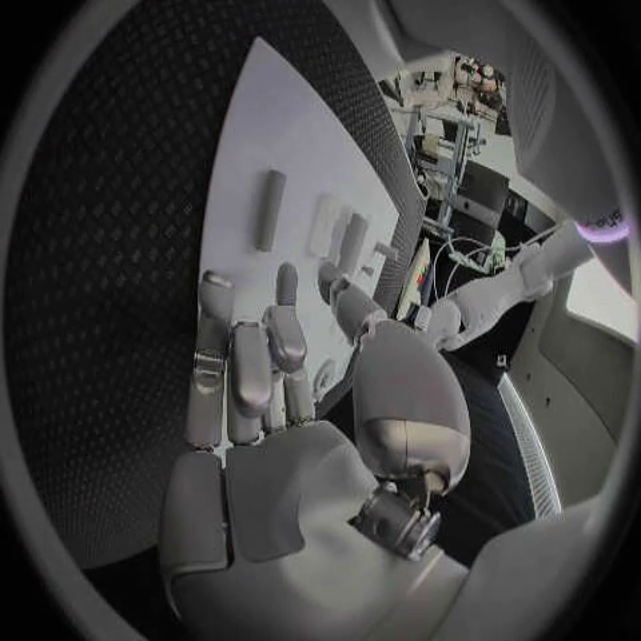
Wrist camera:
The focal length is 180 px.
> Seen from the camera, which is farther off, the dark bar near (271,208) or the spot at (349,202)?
The spot at (349,202).
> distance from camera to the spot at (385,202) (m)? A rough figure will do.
0.28 meters.
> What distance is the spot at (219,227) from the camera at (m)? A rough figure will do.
0.11 meters.
